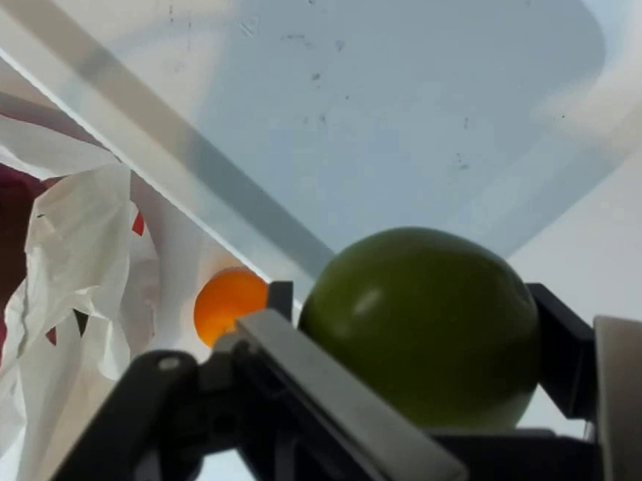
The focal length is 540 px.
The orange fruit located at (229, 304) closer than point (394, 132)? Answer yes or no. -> No
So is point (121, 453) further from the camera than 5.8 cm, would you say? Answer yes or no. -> Yes
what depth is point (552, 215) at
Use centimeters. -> 31.7 cm
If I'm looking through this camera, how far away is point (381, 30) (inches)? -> 11.0 in
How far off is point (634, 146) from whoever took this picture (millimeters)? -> 299 mm
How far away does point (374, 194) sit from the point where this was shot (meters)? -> 0.316 m
